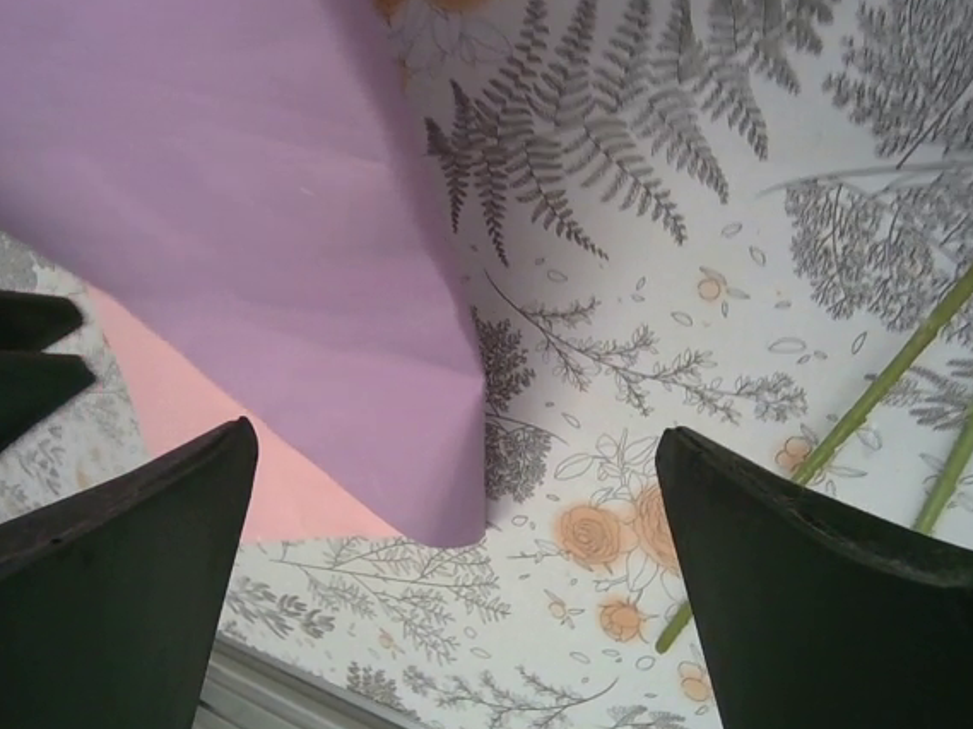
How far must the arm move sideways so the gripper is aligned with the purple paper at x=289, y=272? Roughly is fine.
left by 52 mm

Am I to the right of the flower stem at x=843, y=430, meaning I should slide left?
no

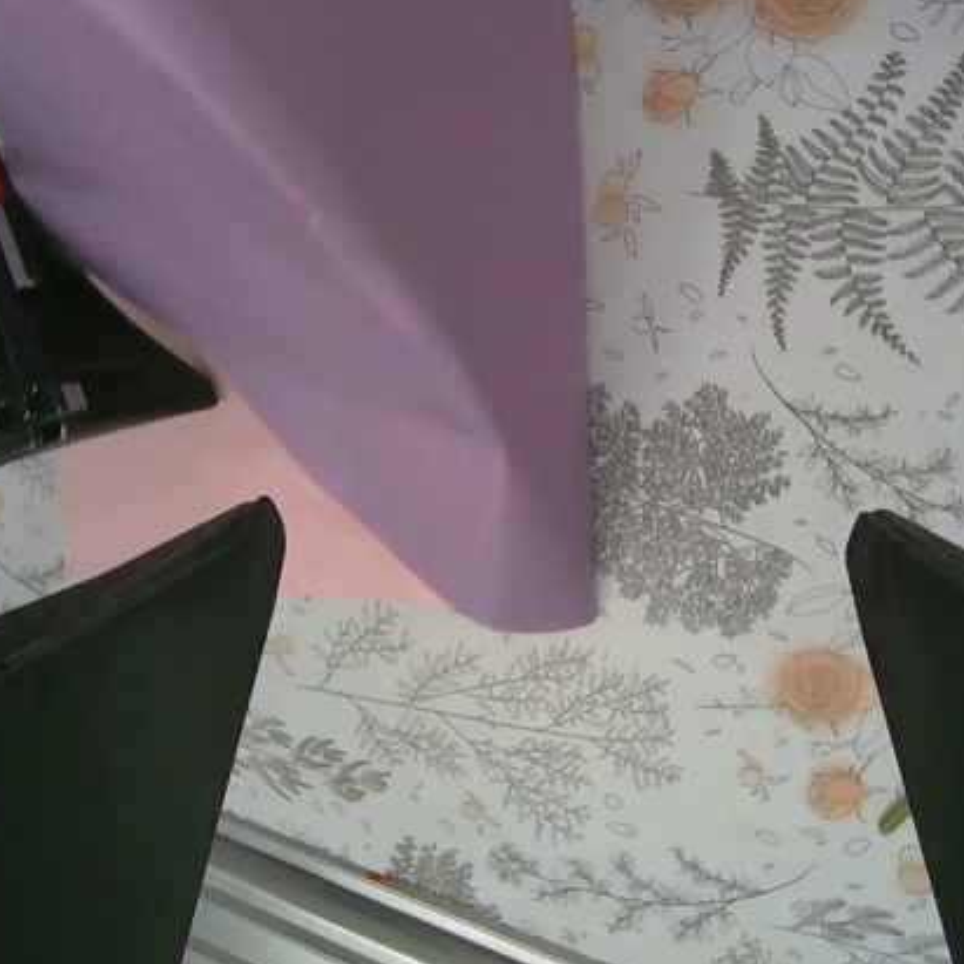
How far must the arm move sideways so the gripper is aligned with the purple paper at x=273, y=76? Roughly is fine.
left by 67 mm

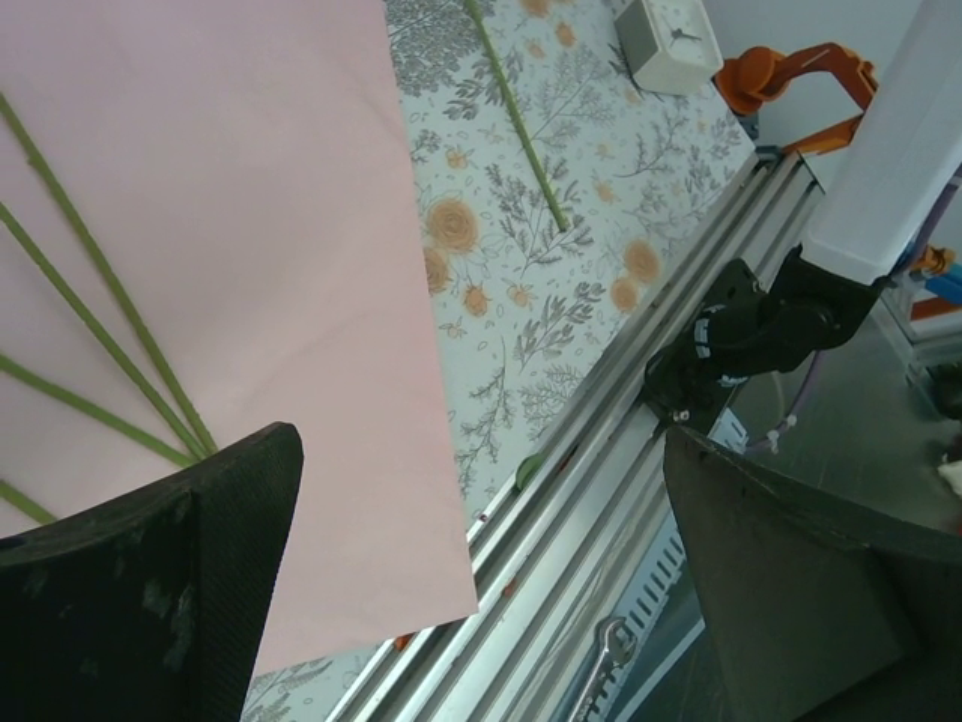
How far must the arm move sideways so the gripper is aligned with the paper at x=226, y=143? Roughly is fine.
left by 150 mm

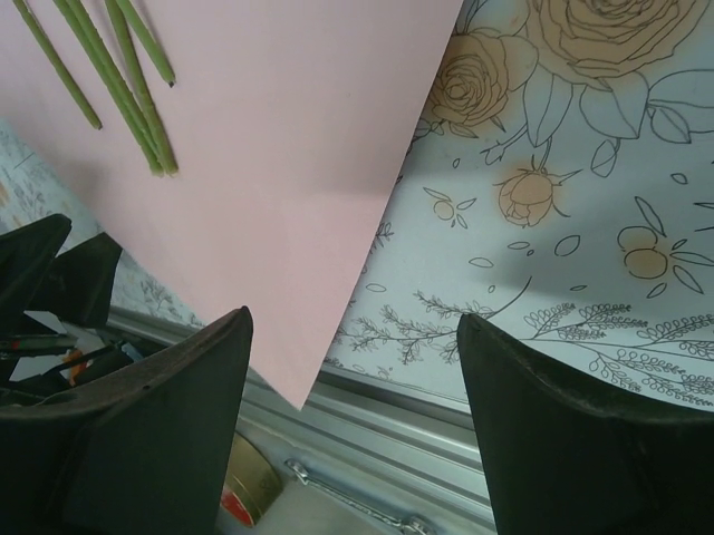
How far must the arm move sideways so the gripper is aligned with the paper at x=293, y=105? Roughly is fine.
left by 24 mm

